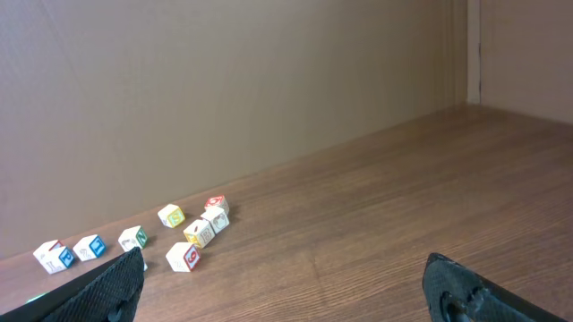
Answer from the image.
Prompt: Is the cream cube seen at 182,256 positioned less than 15 centimeters from the arm's fingertips?
Response: no

